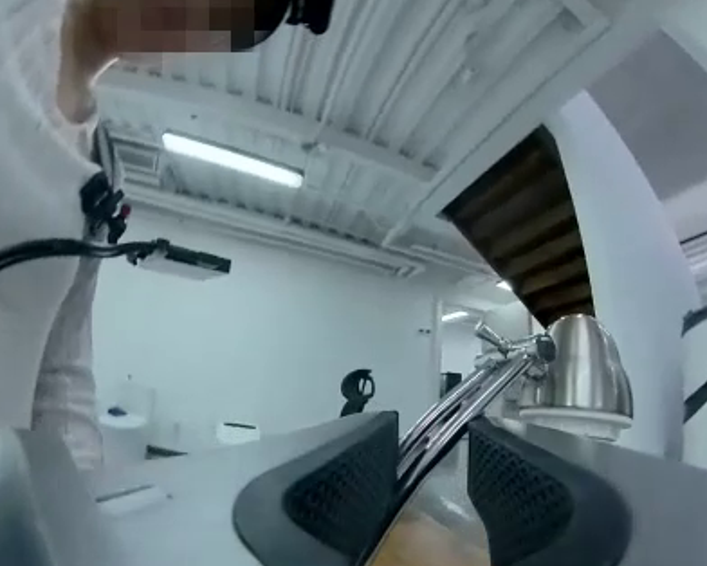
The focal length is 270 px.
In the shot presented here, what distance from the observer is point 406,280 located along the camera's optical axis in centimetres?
340.7

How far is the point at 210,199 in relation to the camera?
2990mm

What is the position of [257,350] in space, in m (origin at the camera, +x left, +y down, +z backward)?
(0.982, 0.667, -2.774)

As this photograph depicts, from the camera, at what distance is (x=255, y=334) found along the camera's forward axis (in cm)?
281.1

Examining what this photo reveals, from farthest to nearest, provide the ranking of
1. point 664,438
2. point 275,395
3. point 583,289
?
1. point 275,395
2. point 583,289
3. point 664,438

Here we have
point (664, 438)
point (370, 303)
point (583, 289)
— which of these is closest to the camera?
point (664, 438)

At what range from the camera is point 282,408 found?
105.35 inches

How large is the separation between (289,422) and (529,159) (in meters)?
3.110

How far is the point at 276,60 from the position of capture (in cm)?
143.1

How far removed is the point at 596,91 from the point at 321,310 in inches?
164.33

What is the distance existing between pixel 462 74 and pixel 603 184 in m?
1.008

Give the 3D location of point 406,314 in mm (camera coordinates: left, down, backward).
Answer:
(-638, 392, -3281)

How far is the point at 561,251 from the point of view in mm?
1660

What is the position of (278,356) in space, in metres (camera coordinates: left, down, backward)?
(0.774, 0.732, -2.812)

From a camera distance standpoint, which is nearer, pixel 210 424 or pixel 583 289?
pixel 583 289

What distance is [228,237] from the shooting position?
9.944 ft

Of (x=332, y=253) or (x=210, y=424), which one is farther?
(x=332, y=253)

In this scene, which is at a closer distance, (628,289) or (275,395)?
(628,289)

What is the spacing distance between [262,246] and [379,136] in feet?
6.002

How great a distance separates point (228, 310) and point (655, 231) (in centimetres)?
387.4

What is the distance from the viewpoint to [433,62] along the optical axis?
122.8 centimetres

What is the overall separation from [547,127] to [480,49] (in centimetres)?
63.4

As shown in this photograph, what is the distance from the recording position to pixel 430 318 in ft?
10.939
